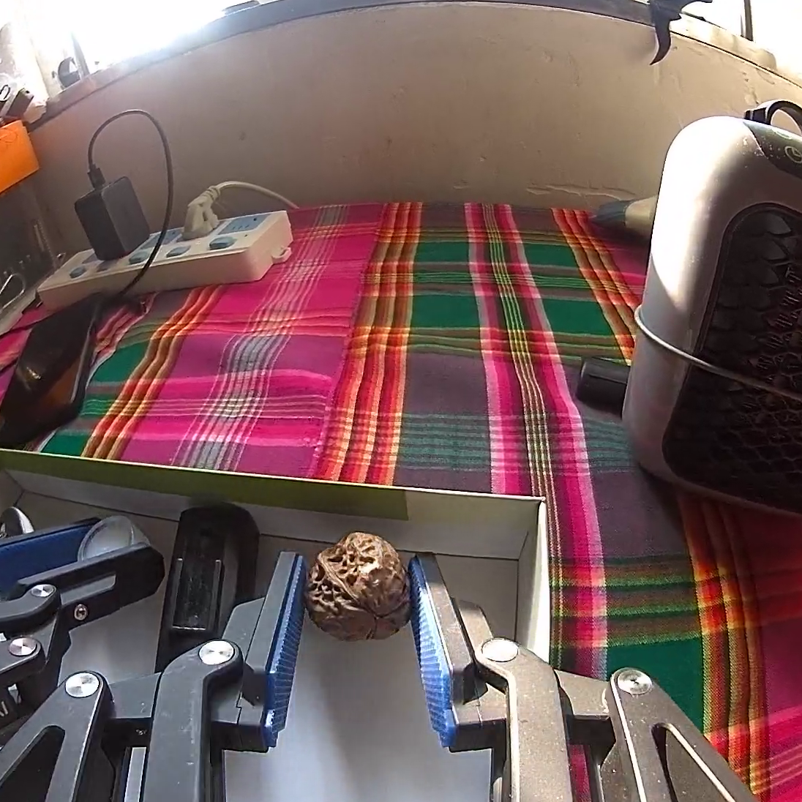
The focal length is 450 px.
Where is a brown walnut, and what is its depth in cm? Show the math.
Pixel: (356, 587)
Endpoints: (357, 532), (357, 640)
Span in pixels = 640 - 532 = 108 px
Real span ≈ 2.8 cm
Distance from the camera = focal length * real span / span in pixels = 450 * 2.8 / 108 = 11.7 cm
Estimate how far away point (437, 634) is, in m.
0.083
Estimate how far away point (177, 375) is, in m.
0.232
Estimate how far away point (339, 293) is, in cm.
26.5
